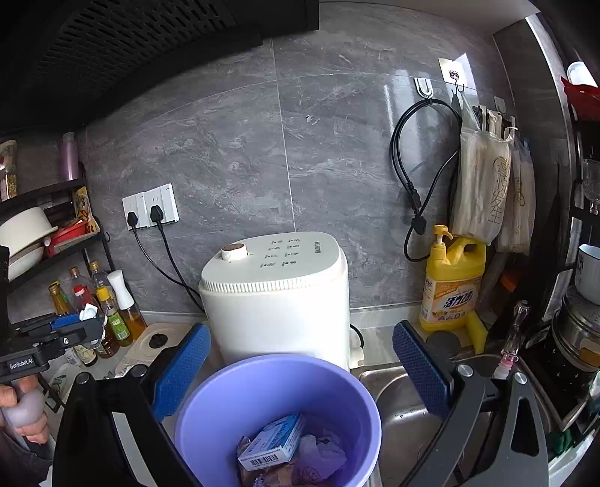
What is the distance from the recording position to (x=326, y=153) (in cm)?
39.2

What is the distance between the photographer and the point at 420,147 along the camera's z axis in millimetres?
365

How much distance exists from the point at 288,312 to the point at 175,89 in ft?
1.672

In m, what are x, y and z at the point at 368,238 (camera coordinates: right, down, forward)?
(0.136, -0.038, 0.444)

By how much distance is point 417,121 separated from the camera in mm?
347

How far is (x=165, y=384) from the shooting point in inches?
2.57

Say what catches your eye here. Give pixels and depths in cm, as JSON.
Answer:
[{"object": "steel sink", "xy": [405, 412], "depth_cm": 29.9}, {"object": "blue-and-white cardboard medicine box", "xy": [272, 442], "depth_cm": 19.3}, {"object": "round lilac plastic bucket", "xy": [210, 408], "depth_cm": 20.2}]

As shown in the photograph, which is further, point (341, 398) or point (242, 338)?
point (242, 338)

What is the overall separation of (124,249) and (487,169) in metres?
0.860

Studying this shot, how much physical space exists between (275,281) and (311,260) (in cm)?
5.8

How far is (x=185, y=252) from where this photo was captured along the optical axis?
1.598 ft

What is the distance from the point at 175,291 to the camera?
1.739 ft

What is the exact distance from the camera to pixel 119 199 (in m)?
0.447

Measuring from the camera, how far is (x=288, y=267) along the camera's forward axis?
0.266 meters

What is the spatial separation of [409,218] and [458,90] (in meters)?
0.320

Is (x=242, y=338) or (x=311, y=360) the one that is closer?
(x=311, y=360)

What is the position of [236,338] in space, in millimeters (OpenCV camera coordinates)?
(-78, 100, 261)

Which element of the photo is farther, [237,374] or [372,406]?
[237,374]
